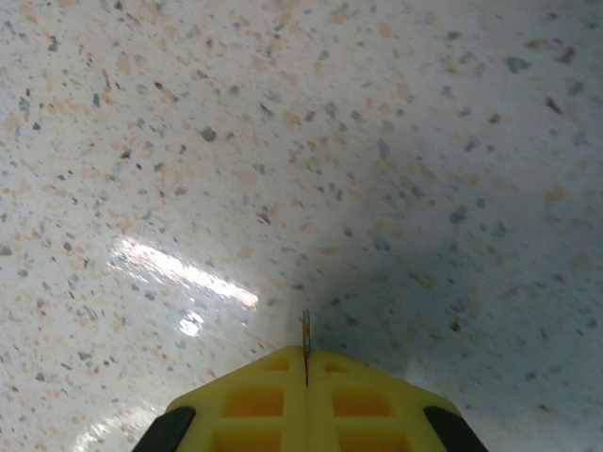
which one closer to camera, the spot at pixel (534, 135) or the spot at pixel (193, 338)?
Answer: spot at pixel (534, 135)
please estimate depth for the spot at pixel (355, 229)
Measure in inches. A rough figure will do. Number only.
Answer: 4
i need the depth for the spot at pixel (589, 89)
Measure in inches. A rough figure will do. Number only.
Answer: 3
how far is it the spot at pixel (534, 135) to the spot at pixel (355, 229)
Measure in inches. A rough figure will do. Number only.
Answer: 2
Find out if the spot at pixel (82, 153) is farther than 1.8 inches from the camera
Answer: Yes
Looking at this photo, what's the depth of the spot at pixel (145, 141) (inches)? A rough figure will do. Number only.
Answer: 4
